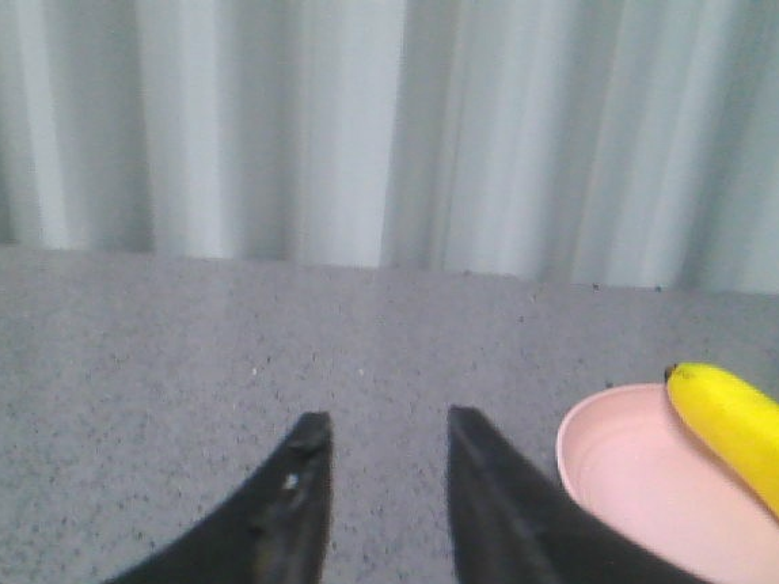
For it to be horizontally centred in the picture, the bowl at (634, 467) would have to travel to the left.
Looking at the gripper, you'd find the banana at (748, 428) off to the right in this shot.
